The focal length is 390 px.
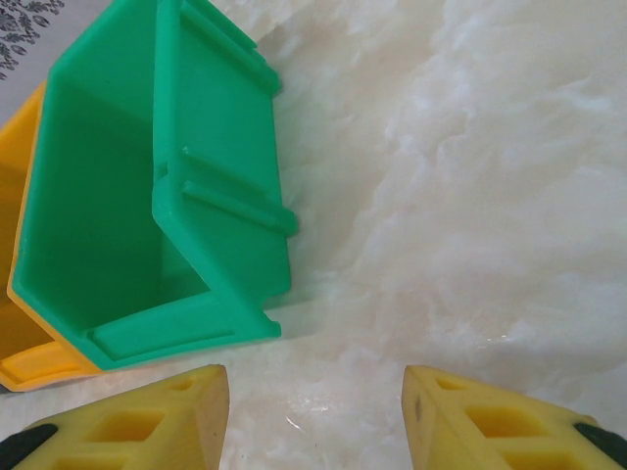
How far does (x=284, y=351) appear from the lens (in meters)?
0.183

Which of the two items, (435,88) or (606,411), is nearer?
(606,411)

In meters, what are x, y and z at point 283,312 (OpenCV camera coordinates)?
(-0.015, 0.036, 0.189)

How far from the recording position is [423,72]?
17.3 centimetres

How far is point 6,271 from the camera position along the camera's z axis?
0.281m

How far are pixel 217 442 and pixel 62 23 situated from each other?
1.703 ft

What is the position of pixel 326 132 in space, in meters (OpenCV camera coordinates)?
(0.007, -0.055, 0.199)

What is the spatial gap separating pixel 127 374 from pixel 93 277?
0.081m

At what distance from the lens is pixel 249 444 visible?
18.3 centimetres

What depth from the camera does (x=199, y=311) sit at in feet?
0.525

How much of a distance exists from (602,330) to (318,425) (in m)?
0.111

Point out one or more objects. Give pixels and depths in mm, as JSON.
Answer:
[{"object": "green container", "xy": [137, 197], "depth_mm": 250}]

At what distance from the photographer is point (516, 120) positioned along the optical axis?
0.145m

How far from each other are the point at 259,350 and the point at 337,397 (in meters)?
0.050

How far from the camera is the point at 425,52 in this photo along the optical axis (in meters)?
0.175

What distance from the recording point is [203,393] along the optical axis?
0.246ft

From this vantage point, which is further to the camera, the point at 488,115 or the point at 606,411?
the point at 488,115

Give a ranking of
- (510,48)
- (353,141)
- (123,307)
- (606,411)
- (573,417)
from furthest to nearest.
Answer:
(123,307) → (353,141) → (510,48) → (606,411) → (573,417)
